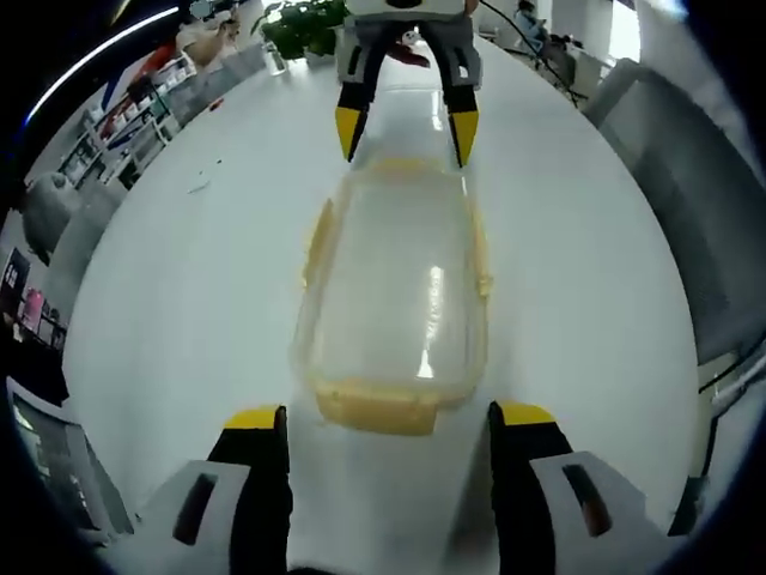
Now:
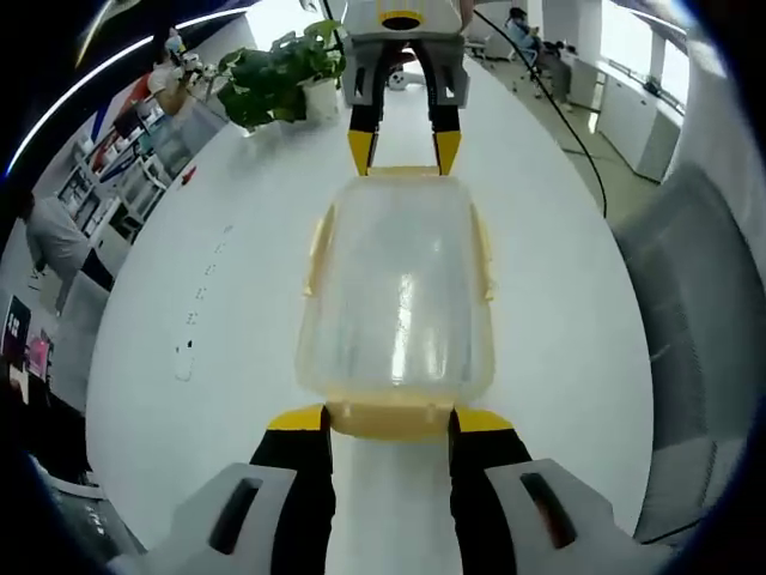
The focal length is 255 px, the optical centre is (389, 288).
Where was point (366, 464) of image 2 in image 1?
[383, 176]
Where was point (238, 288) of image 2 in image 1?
[276, 125]
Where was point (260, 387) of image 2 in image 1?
[286, 158]
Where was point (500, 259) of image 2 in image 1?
[485, 99]
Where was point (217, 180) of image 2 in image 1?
[250, 97]
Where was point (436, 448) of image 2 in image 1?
[448, 163]
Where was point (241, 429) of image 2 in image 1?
[255, 191]
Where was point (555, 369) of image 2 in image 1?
[539, 141]
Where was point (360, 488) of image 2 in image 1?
[375, 195]
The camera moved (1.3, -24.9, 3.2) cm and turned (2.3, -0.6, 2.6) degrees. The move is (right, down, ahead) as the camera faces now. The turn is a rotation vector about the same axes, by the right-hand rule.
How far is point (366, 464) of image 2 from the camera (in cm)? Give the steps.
Match in image 1: (383, 176)
Lens distortion: too large to triangulate
Estimated depth: about 18.7 cm
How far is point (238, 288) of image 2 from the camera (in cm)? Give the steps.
Match in image 1: (276, 125)
Lens distortion: too large to triangulate
Estimated depth: about 30.8 cm
